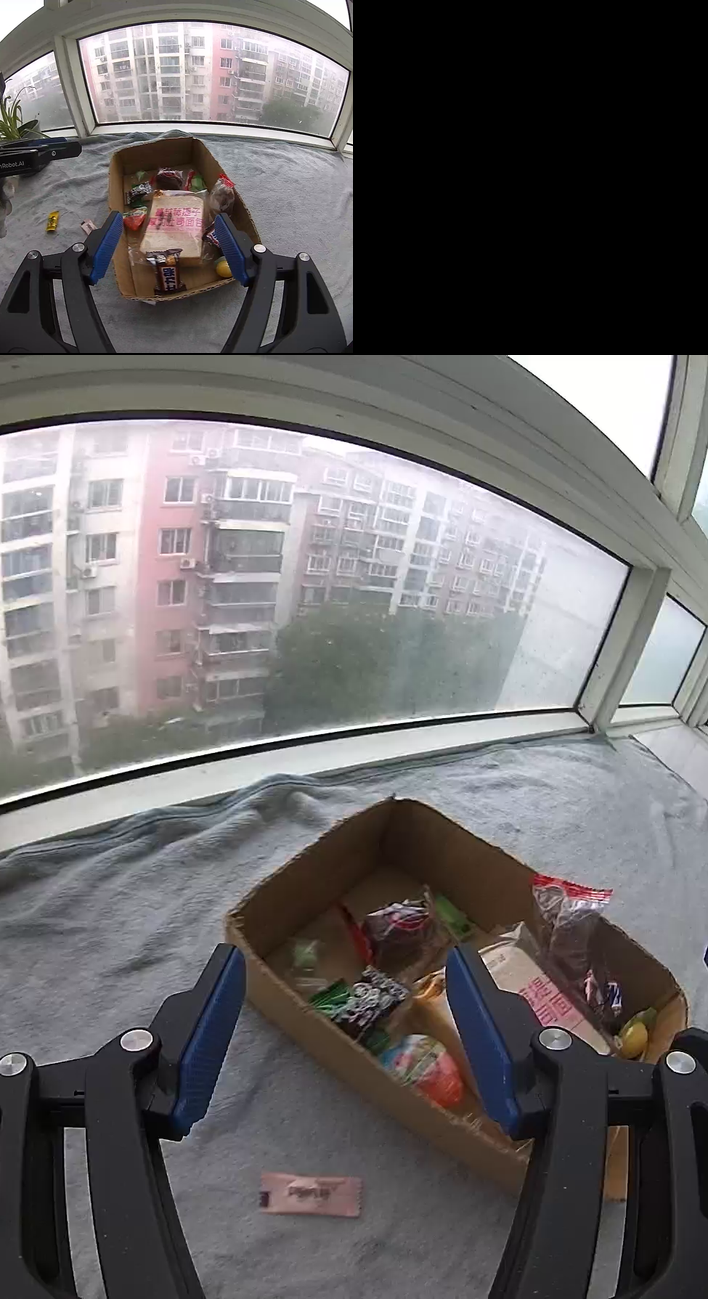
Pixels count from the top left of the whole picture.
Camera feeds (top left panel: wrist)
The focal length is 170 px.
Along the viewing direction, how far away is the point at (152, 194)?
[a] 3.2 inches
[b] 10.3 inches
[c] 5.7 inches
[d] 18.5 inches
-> [b] 10.3 inches
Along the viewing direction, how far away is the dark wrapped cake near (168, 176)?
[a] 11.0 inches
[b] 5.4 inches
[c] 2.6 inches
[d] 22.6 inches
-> [a] 11.0 inches
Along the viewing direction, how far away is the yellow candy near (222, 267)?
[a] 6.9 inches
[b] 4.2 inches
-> [a] 6.9 inches
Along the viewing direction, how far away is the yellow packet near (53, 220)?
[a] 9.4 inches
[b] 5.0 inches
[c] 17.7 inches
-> [a] 9.4 inches
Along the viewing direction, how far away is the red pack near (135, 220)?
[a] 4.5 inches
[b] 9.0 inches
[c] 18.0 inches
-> [b] 9.0 inches
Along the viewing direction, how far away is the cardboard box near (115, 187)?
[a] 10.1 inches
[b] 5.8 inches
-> [a] 10.1 inches
